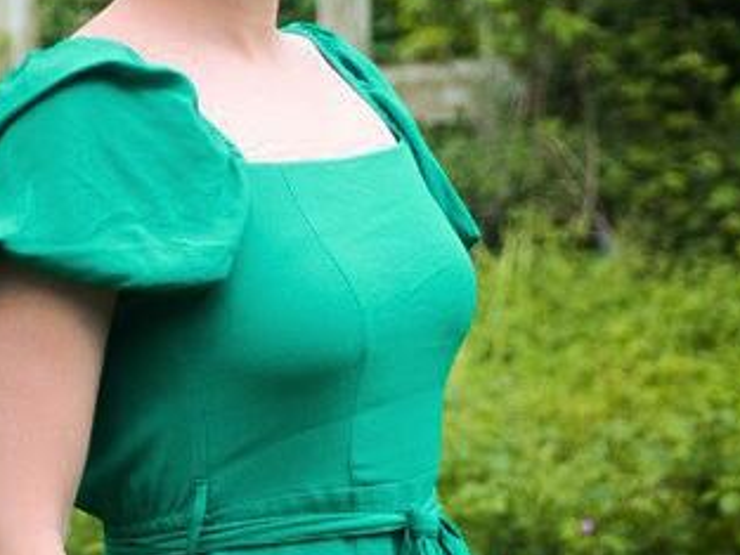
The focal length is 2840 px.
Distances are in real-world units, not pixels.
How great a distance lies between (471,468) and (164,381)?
3.81 meters

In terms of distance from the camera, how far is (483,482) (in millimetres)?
5730

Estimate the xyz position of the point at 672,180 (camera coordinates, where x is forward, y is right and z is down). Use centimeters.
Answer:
(994, 105, -34)

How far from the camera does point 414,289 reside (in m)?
2.06

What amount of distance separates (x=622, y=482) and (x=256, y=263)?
3.78m

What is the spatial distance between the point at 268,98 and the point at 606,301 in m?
6.70

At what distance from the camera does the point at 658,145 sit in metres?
10.6

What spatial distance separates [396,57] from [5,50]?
1613 millimetres

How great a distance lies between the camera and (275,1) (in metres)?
2.15

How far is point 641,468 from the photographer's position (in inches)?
227

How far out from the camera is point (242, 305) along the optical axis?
6.40 feet

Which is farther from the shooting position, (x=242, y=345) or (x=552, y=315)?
(x=552, y=315)

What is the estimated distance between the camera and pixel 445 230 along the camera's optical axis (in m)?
2.15

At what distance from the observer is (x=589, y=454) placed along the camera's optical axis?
590 centimetres

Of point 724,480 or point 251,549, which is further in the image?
point 724,480

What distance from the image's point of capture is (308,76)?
2192 millimetres

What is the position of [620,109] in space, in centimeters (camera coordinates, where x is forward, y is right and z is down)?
(1080, 95, -64)

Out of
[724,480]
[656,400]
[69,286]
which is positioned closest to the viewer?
[69,286]

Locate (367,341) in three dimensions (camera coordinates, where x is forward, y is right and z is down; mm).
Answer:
(2006, -2, 45)

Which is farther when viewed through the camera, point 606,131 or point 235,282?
point 606,131

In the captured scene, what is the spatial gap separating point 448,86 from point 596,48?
2.00 ft

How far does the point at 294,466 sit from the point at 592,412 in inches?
192

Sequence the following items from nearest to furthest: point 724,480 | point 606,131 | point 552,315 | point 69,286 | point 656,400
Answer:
point 69,286 → point 724,480 → point 656,400 → point 552,315 → point 606,131
